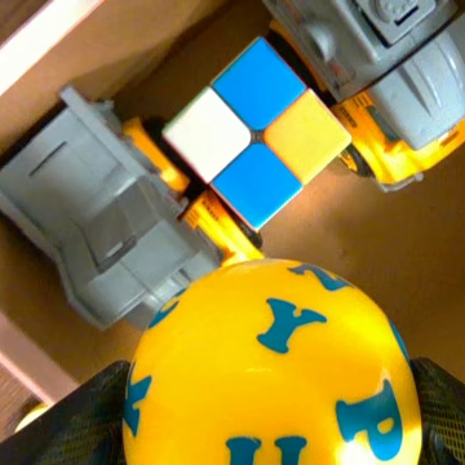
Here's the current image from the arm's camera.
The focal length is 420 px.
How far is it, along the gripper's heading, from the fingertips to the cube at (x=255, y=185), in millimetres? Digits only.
80
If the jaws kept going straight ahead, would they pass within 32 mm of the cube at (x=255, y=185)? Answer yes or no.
Yes
